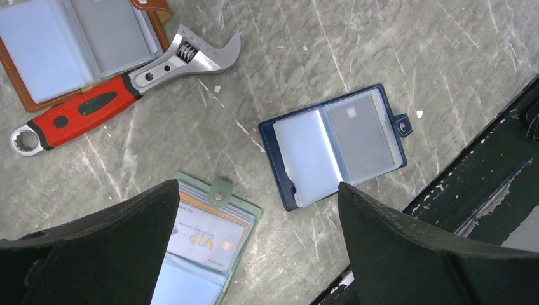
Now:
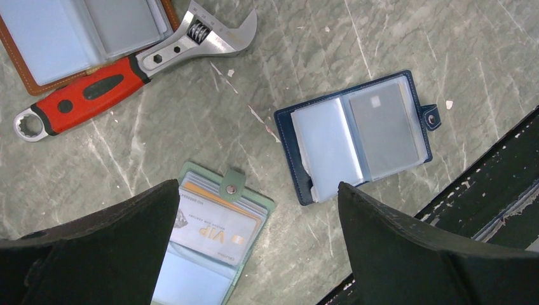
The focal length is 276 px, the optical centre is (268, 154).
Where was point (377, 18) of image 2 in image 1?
[350, 37]
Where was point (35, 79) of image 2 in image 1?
[32, 97]
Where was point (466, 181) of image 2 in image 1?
[440, 184]
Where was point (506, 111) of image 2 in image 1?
[471, 119]
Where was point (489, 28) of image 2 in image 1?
[450, 46]
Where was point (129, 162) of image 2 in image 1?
[122, 174]
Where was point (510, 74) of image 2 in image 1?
[472, 85]
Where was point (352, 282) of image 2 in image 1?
[338, 285]
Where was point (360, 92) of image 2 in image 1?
[336, 104]
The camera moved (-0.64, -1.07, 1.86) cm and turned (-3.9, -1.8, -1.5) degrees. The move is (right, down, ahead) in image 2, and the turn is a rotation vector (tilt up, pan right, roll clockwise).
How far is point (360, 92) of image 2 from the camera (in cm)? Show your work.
In image 1: (336, 104)
Lens distortion: small
With the camera's turn undone = (336, 104) rotated by (3.9, 1.8, 1.5) degrees = (348, 86)
Shift in x = 348 - 360 = -12 px
Pixels from centre = 348 - 268 = 80 px
Depth = (focal length · move right - pixels from centre · move ahead) / shift = (276 · (-0.64) - 80 · 1.86) / (-12) = (-176.64 - 148.8) / (-12) = -325.44 / (-12) = 27.1 cm
